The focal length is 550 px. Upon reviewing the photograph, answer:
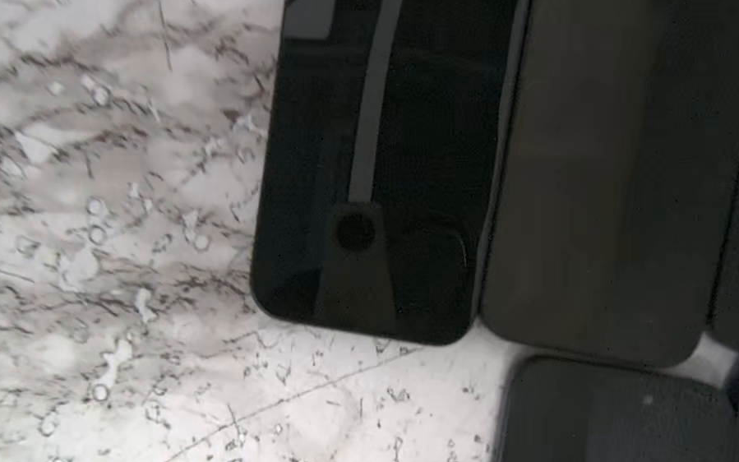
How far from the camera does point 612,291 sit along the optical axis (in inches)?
6.79

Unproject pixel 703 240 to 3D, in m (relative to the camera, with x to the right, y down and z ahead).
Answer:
(0.102, 0.004, 0.173)

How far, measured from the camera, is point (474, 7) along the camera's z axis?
0.564 feet

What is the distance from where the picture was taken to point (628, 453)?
0.564 feet

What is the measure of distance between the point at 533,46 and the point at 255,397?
0.436 feet

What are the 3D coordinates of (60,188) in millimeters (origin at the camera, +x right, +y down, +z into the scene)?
(-97, -12, 172)

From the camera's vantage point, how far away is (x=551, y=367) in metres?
0.171

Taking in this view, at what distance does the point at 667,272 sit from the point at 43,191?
0.196m

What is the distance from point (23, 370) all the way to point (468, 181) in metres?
0.151

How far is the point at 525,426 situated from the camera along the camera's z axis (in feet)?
0.556

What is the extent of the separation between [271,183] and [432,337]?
2.61 inches

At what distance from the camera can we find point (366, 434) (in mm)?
175

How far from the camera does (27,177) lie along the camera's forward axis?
0.562ft

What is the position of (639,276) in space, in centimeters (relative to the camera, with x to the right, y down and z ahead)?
(8.3, 1.4, 17.3)

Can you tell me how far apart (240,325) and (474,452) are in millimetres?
86

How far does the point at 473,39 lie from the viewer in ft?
0.563

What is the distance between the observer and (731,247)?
0.571 ft

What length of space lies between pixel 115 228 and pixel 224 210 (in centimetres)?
3.5
